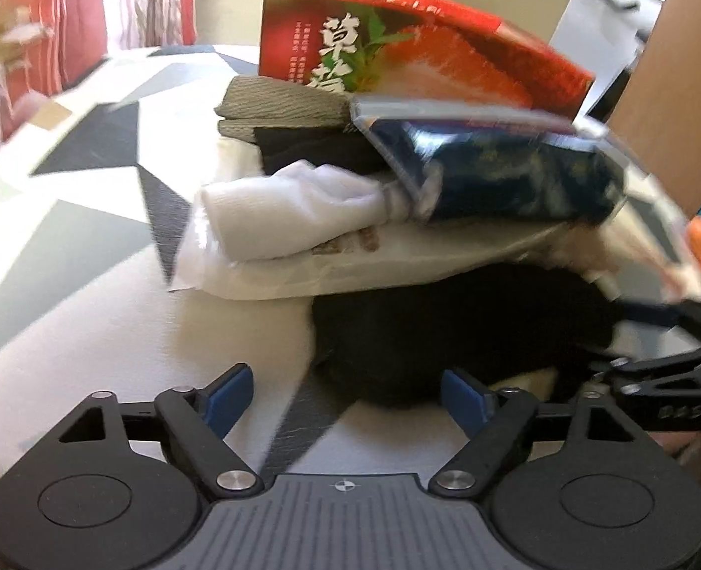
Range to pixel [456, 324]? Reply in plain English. Somewhere near 18.9 cm.
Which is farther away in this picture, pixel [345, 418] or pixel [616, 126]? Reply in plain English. I think pixel [616, 126].
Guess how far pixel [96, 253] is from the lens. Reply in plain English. 19.0 cm, roughly.
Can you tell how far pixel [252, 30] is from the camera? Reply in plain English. Roughly 134.9 cm.
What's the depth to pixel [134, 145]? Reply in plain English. The depth is 26.2 cm.
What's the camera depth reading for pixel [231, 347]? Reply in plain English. 17.5 cm.
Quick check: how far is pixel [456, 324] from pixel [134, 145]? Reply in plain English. Close to 28.6 cm.
